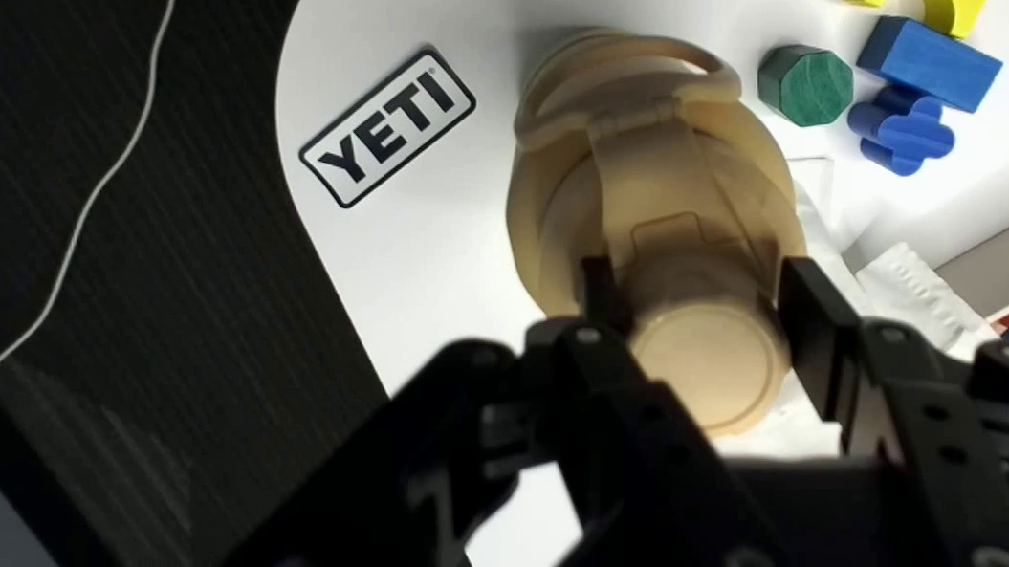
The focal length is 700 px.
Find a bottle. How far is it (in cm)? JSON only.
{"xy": [548, 212], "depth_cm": 20.6}
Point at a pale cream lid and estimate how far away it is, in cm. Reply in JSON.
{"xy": [709, 367], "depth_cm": 15.7}
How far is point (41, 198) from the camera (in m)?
1.28
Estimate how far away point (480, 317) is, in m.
0.45
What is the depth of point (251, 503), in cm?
156.0
